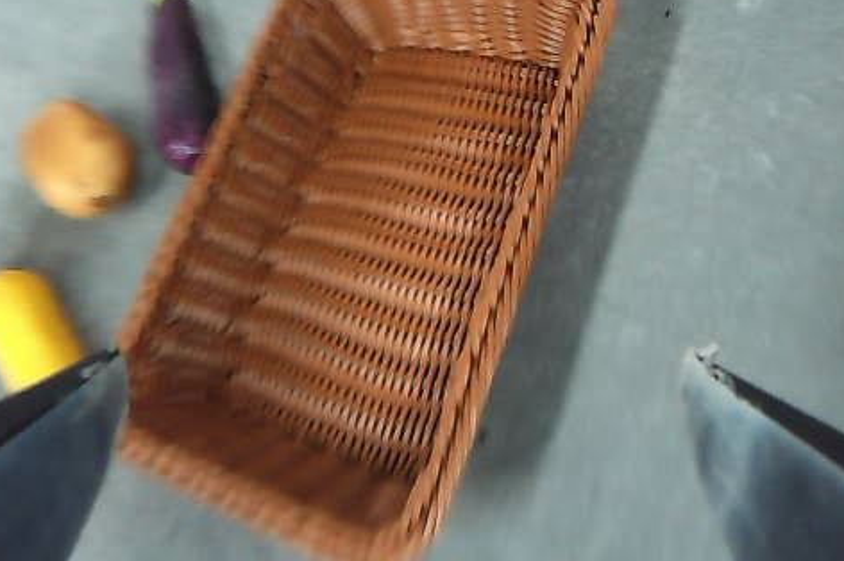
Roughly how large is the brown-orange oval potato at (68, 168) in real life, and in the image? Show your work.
True span ~ 6.3 cm
Endpoints: (42, 199), (110, 121)
Apparent span = sqrt((110 - 42)**2 + (199 - 121)**2) = 103 px
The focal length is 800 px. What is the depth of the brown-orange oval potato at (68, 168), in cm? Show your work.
Distance = focal length * true span / apparent span = 800 * 6.3 / 103 = 48.9 cm
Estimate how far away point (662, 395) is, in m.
0.36
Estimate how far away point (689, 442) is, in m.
0.35
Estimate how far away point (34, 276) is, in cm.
51.1
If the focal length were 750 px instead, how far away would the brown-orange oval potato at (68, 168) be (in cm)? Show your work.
Distance = focal length * true span / apparent span = 750 * 6.3 / 103 = 45.9 cm
